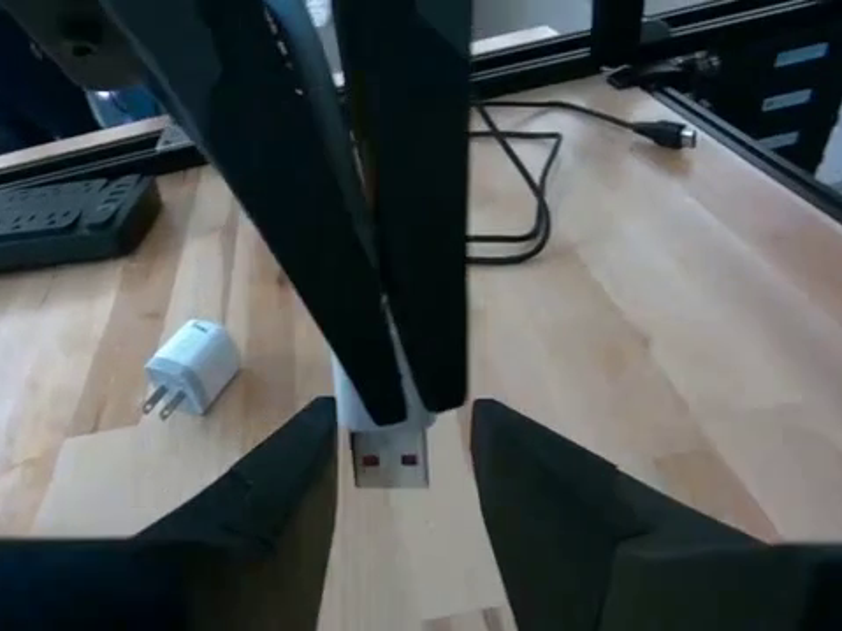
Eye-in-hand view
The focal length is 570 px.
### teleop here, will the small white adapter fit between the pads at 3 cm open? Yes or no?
No

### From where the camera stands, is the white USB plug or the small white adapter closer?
The white USB plug is nearer the lens.

